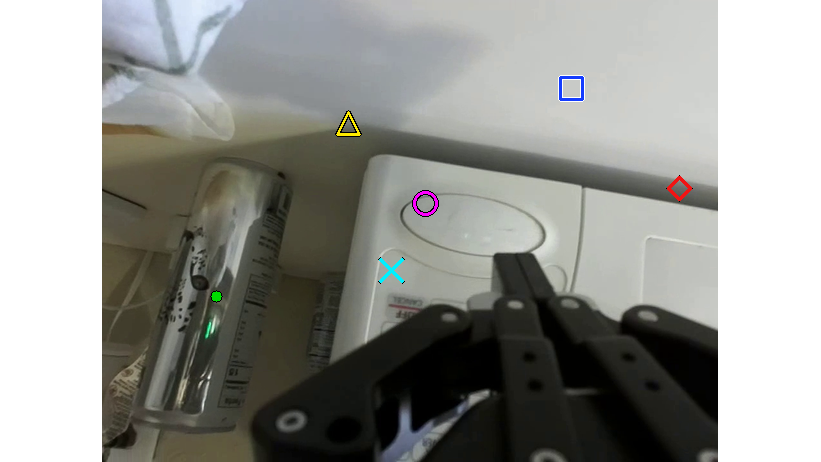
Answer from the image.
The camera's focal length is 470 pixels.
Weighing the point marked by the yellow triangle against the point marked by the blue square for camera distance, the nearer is the point marked by the blue square.
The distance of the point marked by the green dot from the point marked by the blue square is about 8 inches.
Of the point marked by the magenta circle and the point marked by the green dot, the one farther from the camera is the point marked by the green dot.
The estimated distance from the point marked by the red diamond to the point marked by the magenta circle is 5 inches.
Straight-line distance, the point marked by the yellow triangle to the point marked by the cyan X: 3 inches.
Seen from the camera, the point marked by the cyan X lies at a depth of 8 inches.
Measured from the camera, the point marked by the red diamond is 9 inches away.
